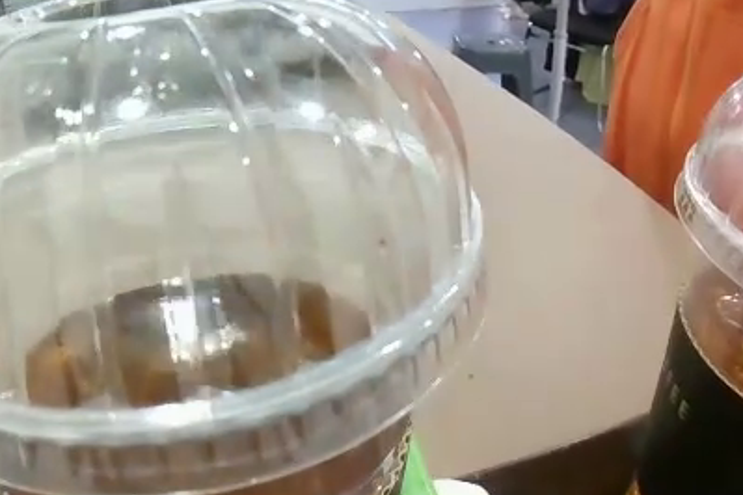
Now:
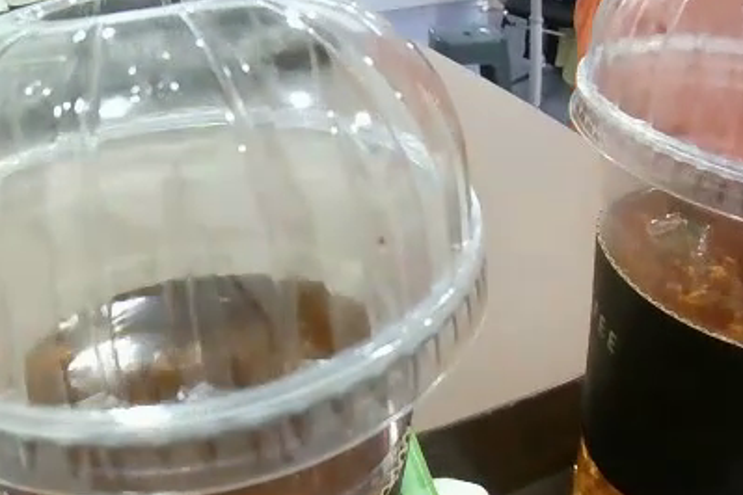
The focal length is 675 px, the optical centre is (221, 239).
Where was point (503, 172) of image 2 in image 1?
[548, 206]
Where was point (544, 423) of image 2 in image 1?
[592, 464]
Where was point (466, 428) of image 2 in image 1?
[525, 467]
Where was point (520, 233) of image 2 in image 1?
[565, 270]
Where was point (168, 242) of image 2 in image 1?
moved
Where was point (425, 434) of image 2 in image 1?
[488, 470]
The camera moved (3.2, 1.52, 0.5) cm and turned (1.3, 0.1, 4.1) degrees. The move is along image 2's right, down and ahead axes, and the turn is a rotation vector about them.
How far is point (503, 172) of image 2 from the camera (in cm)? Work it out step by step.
In image 1: (548, 206)
Lens distortion: too large to triangulate
Depth ≈ 40.6 cm
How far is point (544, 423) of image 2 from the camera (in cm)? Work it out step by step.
In image 1: (592, 464)
Lens distortion: too large to triangulate
Depth ≈ 21.0 cm
